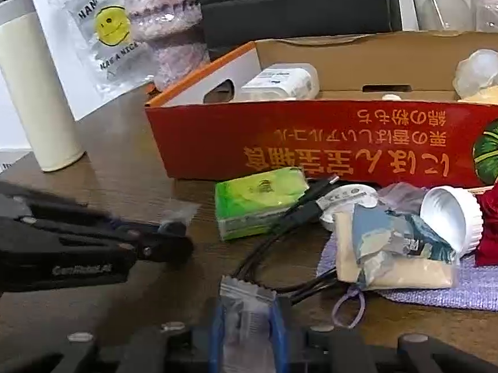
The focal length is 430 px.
What is wider in real life, the green tissue pack or the white thermos?
=> white thermos
Imagine someone sliding the white lid over to the green tissue pack. Right or left, in the image?
=> left
For the purple cloth seen at (494, 287) to reach the white thermos, which vertical direction in the image does it need to move?
=> up
Tell me the move, in the camera's own directions (left/right, up/down, forward/back), that brings the open orange cardboard box seen at (303, 143) to where the white lid seen at (453, 218) is. Measure in centimetres. No need to be exact. Count right and up and forward as positive.
=> [+7, -5, -9]
If a person carried the white lid to the white thermos, would they be moving it farther from the camera or closer to the camera?
=> farther
Is the white thermos sitting left or right of the open orange cardboard box seen at (303, 143) in the photo?
=> left
